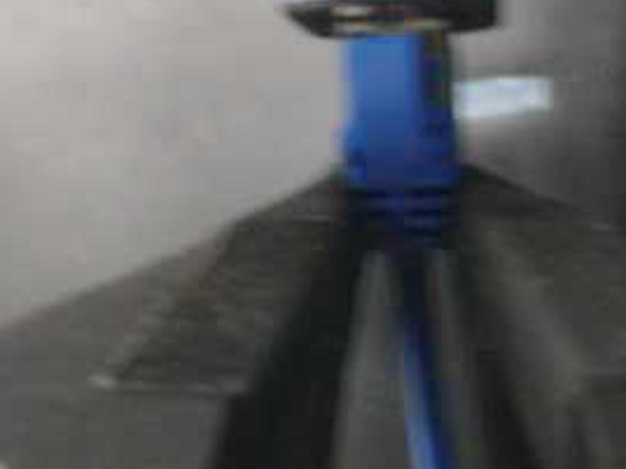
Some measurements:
What is the depth value of pixel <585, 50>? Use a full sentence.

Pixel <585, 50> lies at roughly 23.1 cm from the camera.

What is the depth value of pixel <3, 173>? Use a full sentence.

Pixel <3, 173> lies at roughly 24.5 cm from the camera.

What is the depth value of pixel <155, 71>? Use a full sentence.

Pixel <155, 71> lies at roughly 24.6 cm from the camera.

What is the depth value of pixel <220, 43>? Use a full sentence.

Pixel <220, 43> lies at roughly 24.5 cm from the camera.

What is the depth value of pixel <365, 442>? Use a full sentence.

Pixel <365, 442> lies at roughly 21.5 cm from the camera.

What is the depth value of pixel <311, 73>? Use a full sentence.

Pixel <311, 73> lies at roughly 24.0 cm from the camera.

